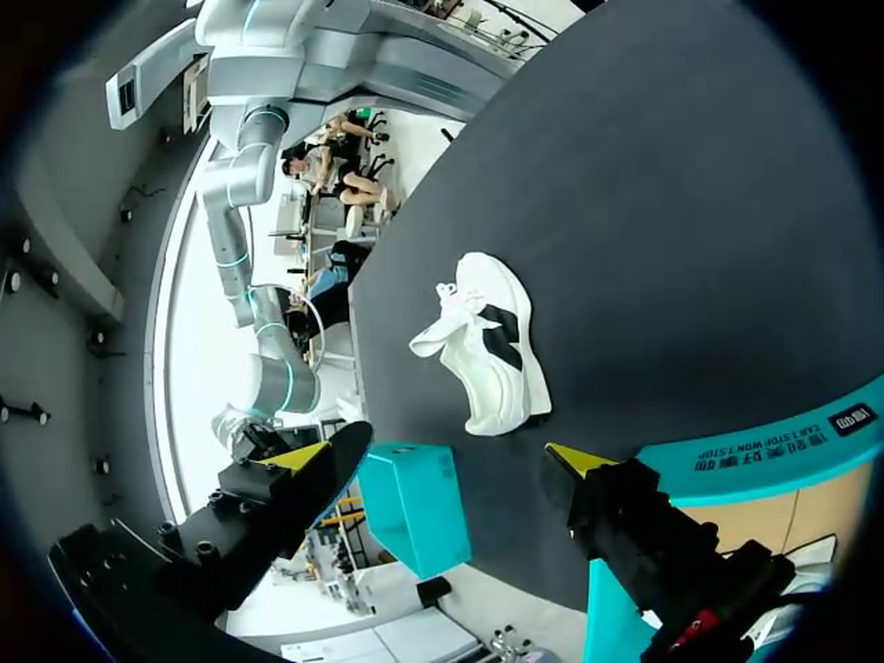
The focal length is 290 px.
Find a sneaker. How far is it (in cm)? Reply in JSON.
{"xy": [482, 358], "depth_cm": 37.6}
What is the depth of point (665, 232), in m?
0.24
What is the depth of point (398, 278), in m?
0.81
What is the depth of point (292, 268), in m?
3.23
